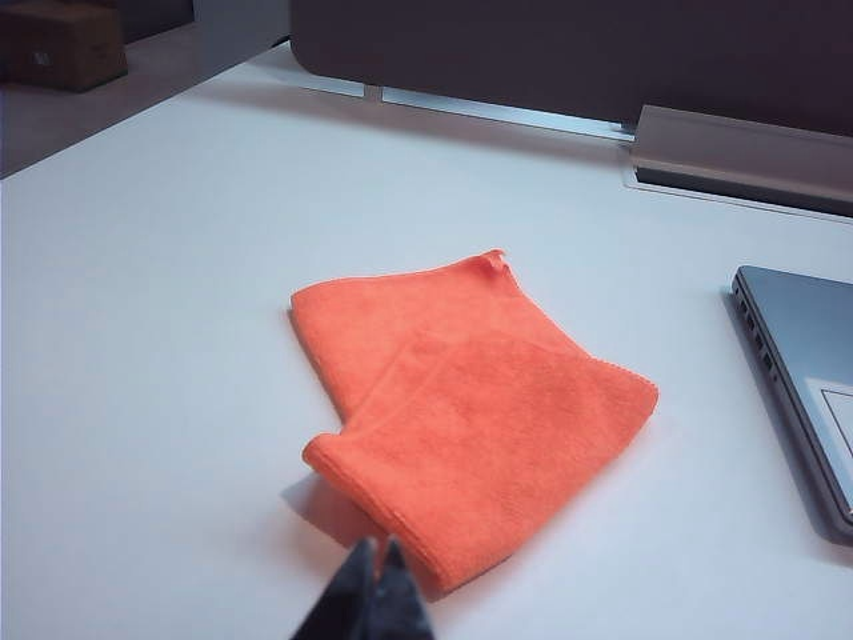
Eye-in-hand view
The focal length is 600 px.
### how much do we shift the wrist sideways to center the fingers on the thin silver-grey closed laptop at (805, 375)
21.4 centimeters right

### How much does the wrist need to advance for the fingertips to be even with the thin silver-grey closed laptop at (805, 375)?
Roughly 22.2 centimeters

